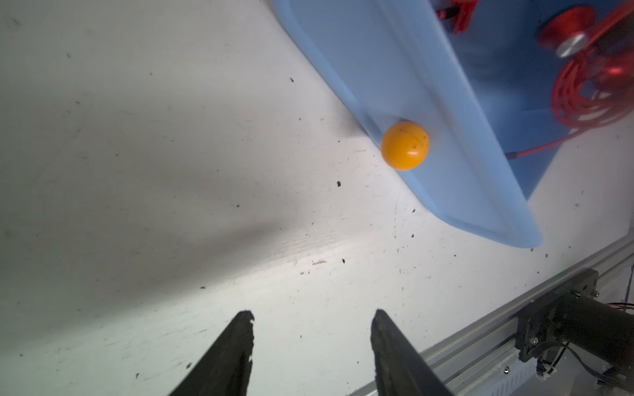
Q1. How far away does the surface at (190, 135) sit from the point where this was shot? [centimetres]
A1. Roughly 11.1 centimetres.

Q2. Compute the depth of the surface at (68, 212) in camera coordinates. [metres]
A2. Roughly 0.098 metres.

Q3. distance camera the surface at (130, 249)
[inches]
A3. Roughly 4.3 inches.

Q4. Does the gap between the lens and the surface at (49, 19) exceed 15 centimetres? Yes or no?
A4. No.

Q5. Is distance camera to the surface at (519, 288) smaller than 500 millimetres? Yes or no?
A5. Yes.

